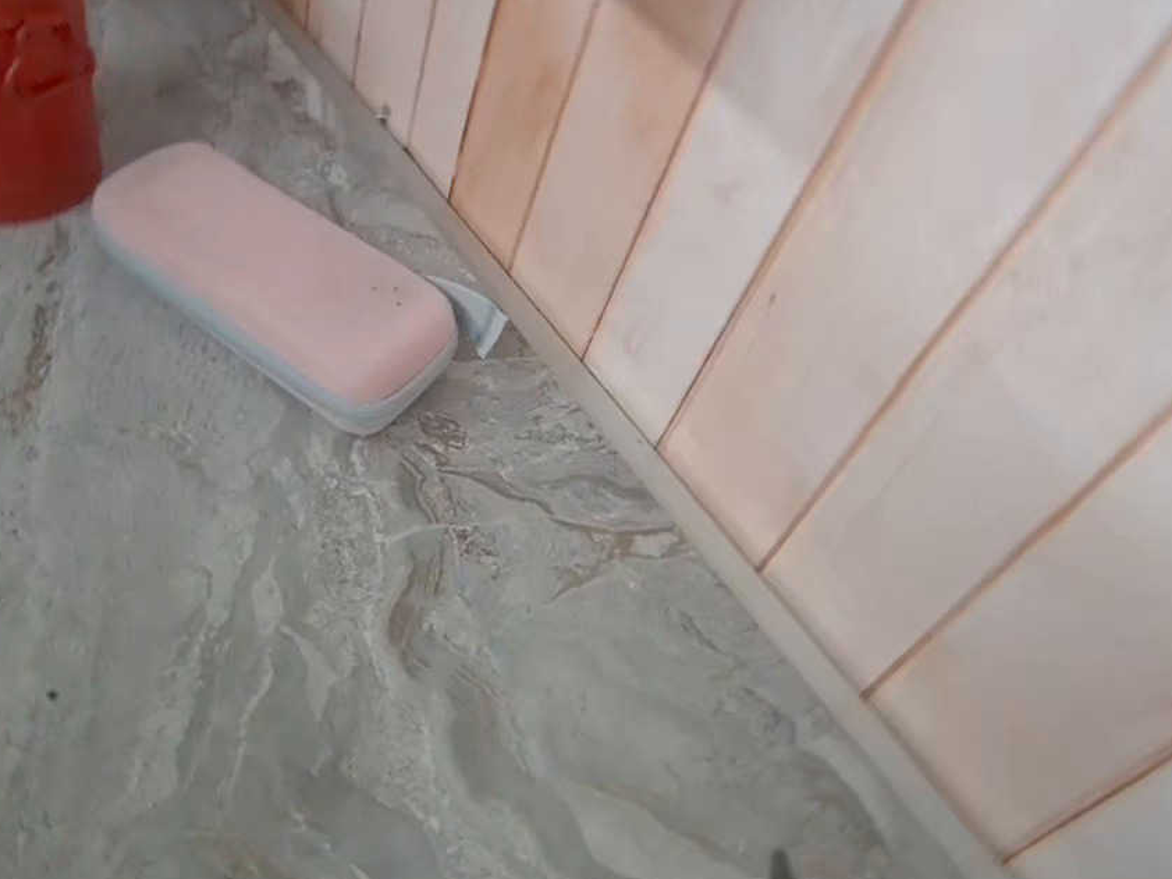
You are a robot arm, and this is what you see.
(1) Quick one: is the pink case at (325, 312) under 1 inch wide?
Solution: No
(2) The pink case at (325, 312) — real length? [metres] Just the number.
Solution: 0.172
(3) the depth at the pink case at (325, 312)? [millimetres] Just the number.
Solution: 405
